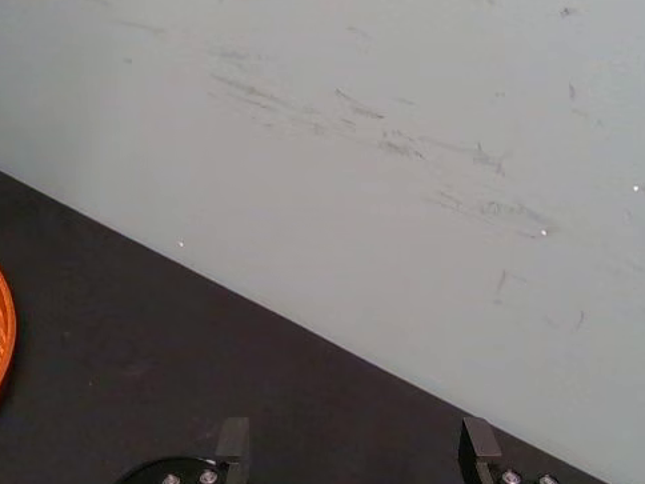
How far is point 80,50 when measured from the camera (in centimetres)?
44.5

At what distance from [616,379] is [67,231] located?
0.454m

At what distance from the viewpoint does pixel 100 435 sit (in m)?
0.277

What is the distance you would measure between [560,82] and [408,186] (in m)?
0.119

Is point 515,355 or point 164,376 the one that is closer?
point 164,376

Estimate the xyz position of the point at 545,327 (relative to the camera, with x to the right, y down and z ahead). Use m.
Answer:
(0.167, 0.064, 0.383)

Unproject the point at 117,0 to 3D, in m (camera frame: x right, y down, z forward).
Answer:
(-0.159, -0.187, 0.422)

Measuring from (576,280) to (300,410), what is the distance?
0.215 meters

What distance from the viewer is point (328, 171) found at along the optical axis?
0.404 metres

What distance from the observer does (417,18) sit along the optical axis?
35.5 cm

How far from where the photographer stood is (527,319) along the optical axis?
38.6 centimetres

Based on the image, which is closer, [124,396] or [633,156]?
[124,396]

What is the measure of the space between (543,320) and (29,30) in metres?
0.478

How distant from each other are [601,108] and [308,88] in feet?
0.653

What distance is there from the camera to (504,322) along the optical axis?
0.392 m

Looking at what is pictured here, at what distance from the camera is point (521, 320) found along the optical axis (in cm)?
38.7

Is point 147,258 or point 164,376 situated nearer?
point 164,376

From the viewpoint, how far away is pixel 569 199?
355 millimetres

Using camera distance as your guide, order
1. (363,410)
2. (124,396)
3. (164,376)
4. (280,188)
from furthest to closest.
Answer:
1. (280,188)
2. (363,410)
3. (164,376)
4. (124,396)

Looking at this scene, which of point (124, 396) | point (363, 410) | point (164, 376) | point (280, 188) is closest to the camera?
point (124, 396)

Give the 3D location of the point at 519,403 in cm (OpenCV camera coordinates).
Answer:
(15.7, 12.8, 40.5)

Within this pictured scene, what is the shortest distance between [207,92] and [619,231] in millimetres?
318

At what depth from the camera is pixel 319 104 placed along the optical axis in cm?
39.2
